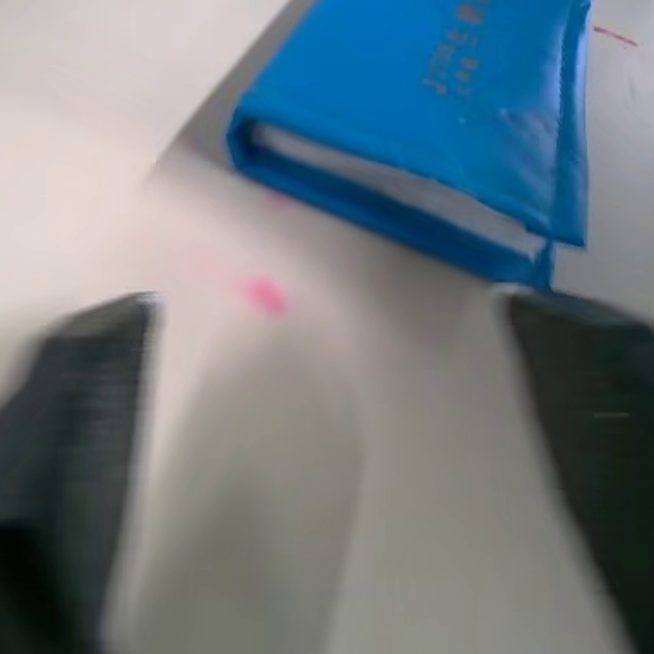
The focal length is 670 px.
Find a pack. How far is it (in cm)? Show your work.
Location: (437, 71)
Endpoints: (301, 21), (585, 141)
Apparent size = √((585 − 301)² + (141 − 21)²) = 308 px
Physical size ≈ 8.0 cm
Distance from the camera = focal length × physical size / apparent size = 670 × 8.0 / 308 = 17.4 cm
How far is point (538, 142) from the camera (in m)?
0.164
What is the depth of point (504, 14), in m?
0.210
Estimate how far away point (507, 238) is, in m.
0.156
